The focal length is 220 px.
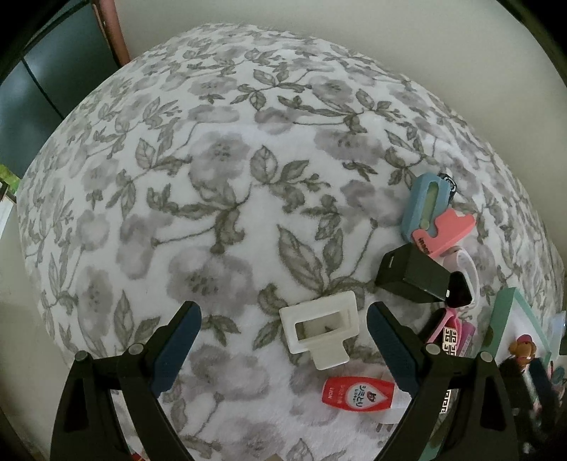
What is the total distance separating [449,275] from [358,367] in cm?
10.4

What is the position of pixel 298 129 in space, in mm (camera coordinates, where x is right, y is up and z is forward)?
(17, 120, 208)

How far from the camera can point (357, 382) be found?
126 millimetres

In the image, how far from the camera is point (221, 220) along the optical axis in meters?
0.179

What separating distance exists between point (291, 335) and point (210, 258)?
8.8cm

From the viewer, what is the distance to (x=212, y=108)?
0.727 feet

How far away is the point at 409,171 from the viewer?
20.2 cm

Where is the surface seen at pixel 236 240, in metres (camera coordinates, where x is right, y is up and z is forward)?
(-0.037, 0.002, 0.175)

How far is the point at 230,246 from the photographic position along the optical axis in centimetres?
17.3

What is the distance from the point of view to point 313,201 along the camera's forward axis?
0.186 m

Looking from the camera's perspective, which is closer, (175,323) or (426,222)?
(175,323)

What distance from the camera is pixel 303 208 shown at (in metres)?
0.184

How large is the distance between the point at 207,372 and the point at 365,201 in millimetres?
201

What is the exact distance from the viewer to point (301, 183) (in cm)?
19.2

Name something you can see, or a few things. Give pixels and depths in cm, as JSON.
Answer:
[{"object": "white plastic clip", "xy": [320, 327], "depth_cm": 15.8}, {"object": "blue case", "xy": [427, 200], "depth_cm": 16.3}, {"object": "red-and-white tube", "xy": [356, 392], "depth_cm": 12.0}, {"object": "black charger", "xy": [413, 277], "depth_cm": 13.1}]

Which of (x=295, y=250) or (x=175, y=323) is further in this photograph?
(x=295, y=250)

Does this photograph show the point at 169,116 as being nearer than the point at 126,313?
No

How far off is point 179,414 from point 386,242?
0.787 ft
